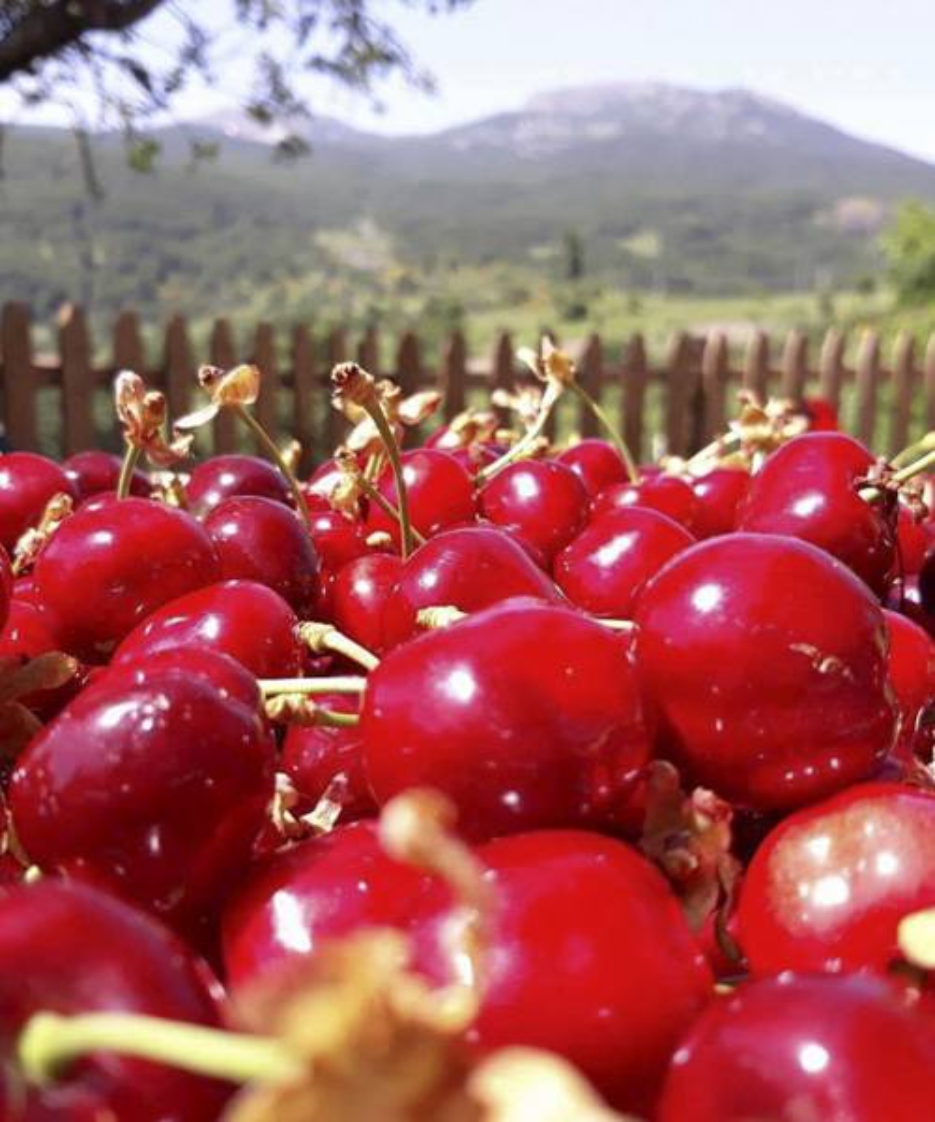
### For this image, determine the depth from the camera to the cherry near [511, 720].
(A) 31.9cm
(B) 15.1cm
B

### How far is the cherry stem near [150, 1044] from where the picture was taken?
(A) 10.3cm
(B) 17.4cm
A

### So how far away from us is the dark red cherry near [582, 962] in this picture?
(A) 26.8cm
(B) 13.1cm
B

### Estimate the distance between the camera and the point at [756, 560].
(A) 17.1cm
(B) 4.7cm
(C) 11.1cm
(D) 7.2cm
A

